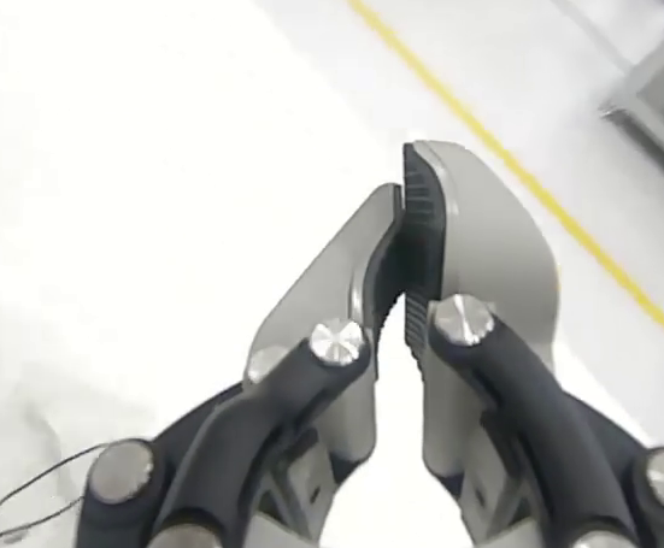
How far would I have to move to get from the spot at pixel (378, 77) to the spot at pixel (580, 139) in a straight line? (in centimeters) A rough figure will do.
121
Which one is closer up, the spot at pixel (580, 139) or the spot at pixel (556, 201)?
spot at pixel (556, 201)
At what distance from the camera does the spot at pixel (164, 325) appear? (in centimeters) A rough figure will do.
35
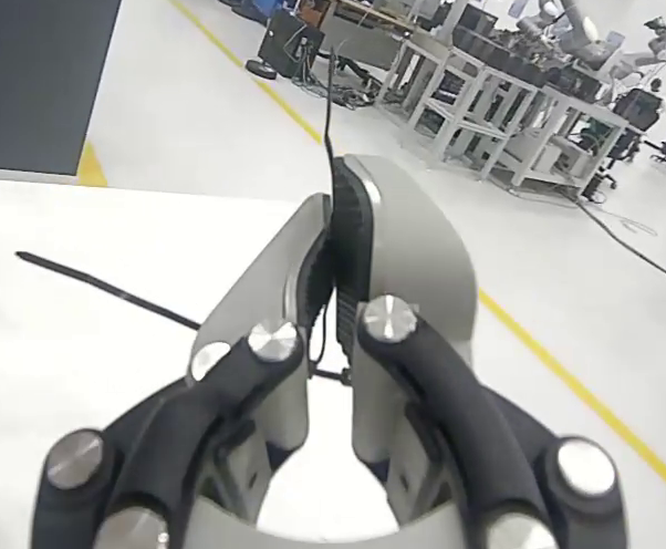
How far would I have to move to get from the spot at pixel (304, 179) to the spot at pixel (32, 219) in a straight line? (in centimeters) A rough figure will do.
232
Which one is closer up, the spot at pixel (373, 365) or the spot at pixel (625, 255)?
spot at pixel (373, 365)
At what distance from the camera does the spot at pixel (241, 203) appear? (in centimeters) A rough figure will do.
77
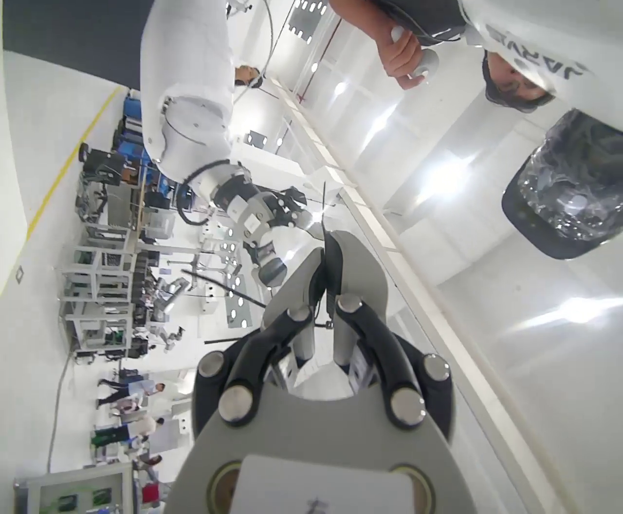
How far would I have to move to get from the spot at pixel (519, 318) to the spot at pixel (527, 373) in a straight line? (in centimeters) A rough figure will do.
54
Which one is closer up, the spot at pixel (268, 230) or the spot at pixel (519, 318)?
spot at pixel (268, 230)
At what distance from the camera does the spot at pixel (445, 413) appear? (in centimeters) A rough figure will do.
6
